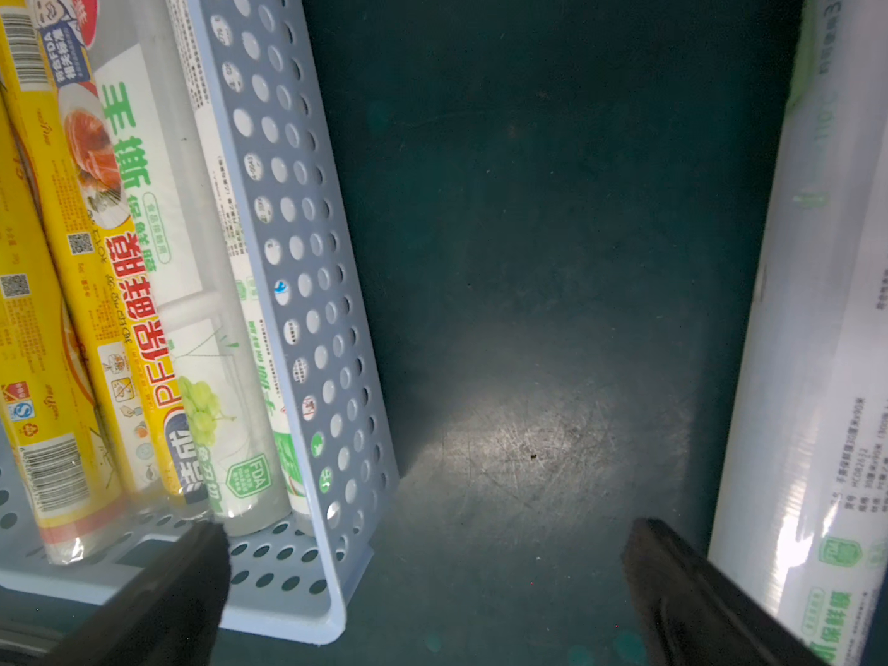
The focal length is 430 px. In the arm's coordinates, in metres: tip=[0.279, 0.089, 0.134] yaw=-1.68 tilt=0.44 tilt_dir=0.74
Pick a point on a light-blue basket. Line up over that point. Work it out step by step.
Light-blue basket: at (300, 269)
Spot straight below the gripper: (508, 375)
Offset right in the image ≈ -0.075 m
Offset up in the image ≈ 0.053 m
Image right, in the arm's axes = (cos(yaw), sin(yaw)) = (cos(-1.68), sin(-1.68)) = (-0.109, -0.994)
Image up, in the arm's axes = (-sin(yaw), cos(yaw)) = (0.994, -0.109)
Move = offset right × image right + offset up × image up = -0.075 × (-0.109, -0.994) + 0.053 × (0.994, -0.109) = (0.061, 0.069) m
Target = tip + move = (0.279, 0.089) + (0.061, 0.069) = (0.340, 0.158) m
Distance to move = √(0.061² + 0.069²) = 0.092 m
Already lined up (within 0.02 m)? 0.092 ≥ 0.02, so no
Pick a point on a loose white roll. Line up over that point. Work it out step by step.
Loose white roll: at (864, 334)
Spot straight below the gripper: (508, 375)
Offset right in the image ≈ 0.111 m
Offset up in the image ≈ 0.038 m
Image right, in the arm's axes = (cos(yaw), sin(yaw)) = (cos(-1.68), sin(-1.68)) = (-0.109, -0.994)
Image up, in the arm's axes = (-sin(yaw), cos(yaw)) = (0.994, -0.109)
Move = offset right × image right + offset up × image up = 0.111 × (-0.109, -0.994) + 0.038 × (0.994, -0.109) = (0.026, -0.114) m
Target = tip + move = (0.279, 0.089) + (0.026, -0.114) = (0.305, -0.025) m
Distance to move = √(0.026² + (-0.114)²) = 0.117 m
Already lined up (within 0.02 m)? 0.117 ≥ 0.02, so no
